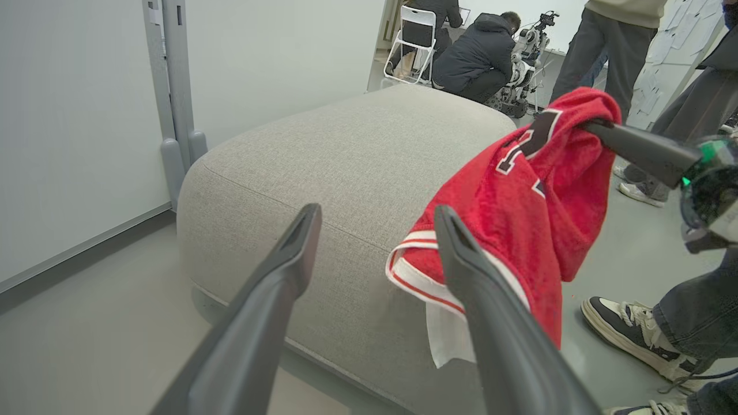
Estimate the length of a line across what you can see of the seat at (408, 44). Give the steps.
Physical size ≈ 41.7 cm
Endpoints: (393, 41), (433, 50)
Apparent size = sqrt((433 - 393)^2 + (50 - 41)^2) = 41 px
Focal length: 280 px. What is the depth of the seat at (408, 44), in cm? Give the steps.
Distance = focal length * physical size / apparent size = 280 * 41.7 / 41 = 284.8 cm
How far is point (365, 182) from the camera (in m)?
0.389
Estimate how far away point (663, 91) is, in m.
2.183
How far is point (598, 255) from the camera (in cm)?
102.0
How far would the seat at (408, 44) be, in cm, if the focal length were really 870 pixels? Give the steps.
Distance = focal length * physical size / apparent size = 870 * 41.7 / 41 = 884.9 cm
